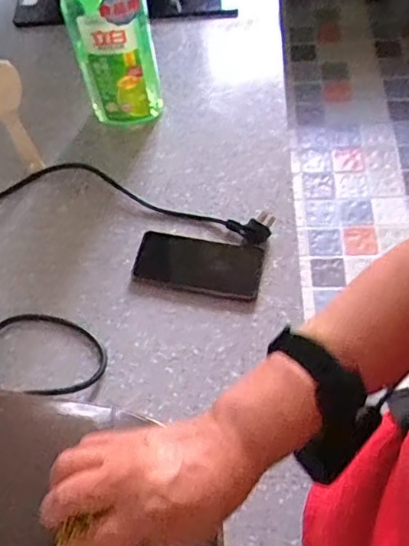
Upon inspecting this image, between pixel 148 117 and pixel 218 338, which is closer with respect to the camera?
pixel 218 338

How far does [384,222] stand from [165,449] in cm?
138.0

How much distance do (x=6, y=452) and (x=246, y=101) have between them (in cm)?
63.4

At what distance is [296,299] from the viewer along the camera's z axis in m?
0.714

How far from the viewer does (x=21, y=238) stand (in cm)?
77.7

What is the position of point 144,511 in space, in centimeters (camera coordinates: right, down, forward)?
(-3.5, 14.1, 33.4)

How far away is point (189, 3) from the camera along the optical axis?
1263 mm

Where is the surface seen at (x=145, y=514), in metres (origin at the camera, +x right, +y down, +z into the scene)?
(-0.035, 0.142, 0.335)

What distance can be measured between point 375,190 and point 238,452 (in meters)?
1.406

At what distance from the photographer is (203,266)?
0.739m

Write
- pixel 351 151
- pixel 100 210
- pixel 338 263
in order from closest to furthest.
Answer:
pixel 100 210
pixel 338 263
pixel 351 151

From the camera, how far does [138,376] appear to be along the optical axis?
0.675 metres

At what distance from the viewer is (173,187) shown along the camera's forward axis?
804mm

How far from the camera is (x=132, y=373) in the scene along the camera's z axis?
677 millimetres

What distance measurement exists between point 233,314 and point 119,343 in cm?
14.7

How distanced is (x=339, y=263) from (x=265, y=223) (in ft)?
2.784

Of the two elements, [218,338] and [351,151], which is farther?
[351,151]

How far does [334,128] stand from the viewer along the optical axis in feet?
5.764

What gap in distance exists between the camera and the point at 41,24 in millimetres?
997

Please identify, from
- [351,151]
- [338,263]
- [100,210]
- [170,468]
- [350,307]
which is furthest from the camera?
[351,151]

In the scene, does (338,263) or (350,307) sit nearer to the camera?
(350,307)

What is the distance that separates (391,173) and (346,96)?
1.227 feet

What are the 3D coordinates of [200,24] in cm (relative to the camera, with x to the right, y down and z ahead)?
(-0.7, -42.7, 96.3)
